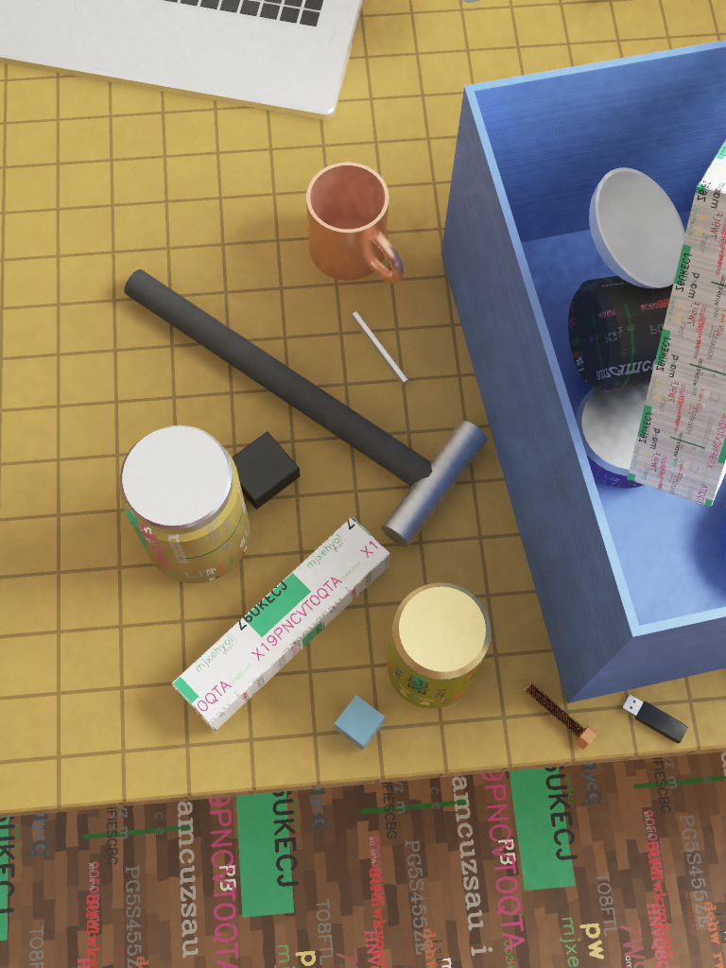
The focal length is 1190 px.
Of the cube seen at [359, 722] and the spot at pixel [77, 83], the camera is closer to the cube seen at [359, 722].
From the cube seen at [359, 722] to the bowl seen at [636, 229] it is 43 centimeters.
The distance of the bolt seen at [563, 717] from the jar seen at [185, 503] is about 32 centimeters.
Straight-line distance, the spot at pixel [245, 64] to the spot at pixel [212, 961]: 112 centimeters.
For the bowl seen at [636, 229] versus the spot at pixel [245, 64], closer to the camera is the bowl seen at [636, 229].
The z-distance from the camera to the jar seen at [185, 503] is 81 centimeters.
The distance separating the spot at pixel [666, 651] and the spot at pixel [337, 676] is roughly 26 centimeters.
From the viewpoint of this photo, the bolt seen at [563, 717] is 89 centimeters away.
